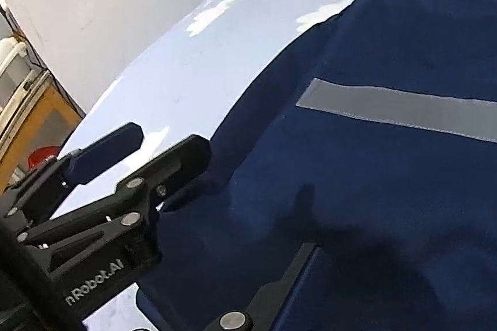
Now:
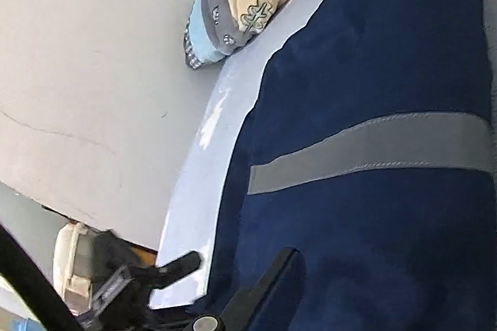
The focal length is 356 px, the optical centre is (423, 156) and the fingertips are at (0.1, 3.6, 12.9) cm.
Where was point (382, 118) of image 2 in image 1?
out of view
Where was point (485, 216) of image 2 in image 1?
out of view
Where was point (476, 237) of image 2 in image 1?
out of view
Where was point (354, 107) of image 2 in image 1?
out of view
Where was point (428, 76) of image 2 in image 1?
out of view
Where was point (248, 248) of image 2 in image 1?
[280, 165]
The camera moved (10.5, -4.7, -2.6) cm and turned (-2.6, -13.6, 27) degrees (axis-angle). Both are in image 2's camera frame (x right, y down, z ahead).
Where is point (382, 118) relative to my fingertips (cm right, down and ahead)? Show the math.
In image 1: out of view, so can't triangulate
Estimated depth ≈ 17.6 cm
Right of the camera = (x − centre x) × depth / focal length = (382 − 423) × 17.6 / 356 = -2.0 cm
Down from the camera = (y − centre y) × depth / focal length = (118 − 156) × 17.6 / 356 = -1.9 cm
Offset = (right, down, depth) − fingertips = (-2.0, -1.9, 17.6) − (0.1, 3.6, 12.9) = (-2.1, -5.5, 4.7) cm
Between the fingers? no
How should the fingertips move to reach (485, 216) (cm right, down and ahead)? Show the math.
In image 1: out of view, so can't triangulate
Estimated depth ≈ 15.2 cm
Right of the camera = (x − centre x) × depth / focal length = (485 − 423) × 15.2 / 356 = 2.6 cm
Down from the camera = (y − centre y) × depth / focal length = (216 − 156) × 15.2 / 356 = 2.6 cm
Offset = (right, down, depth) − fingertips = (2.6, 2.6, 15.2) − (0.1, 3.6, 12.9) = (2.5, -1.0, 2.3) cm
Between the fingers? no
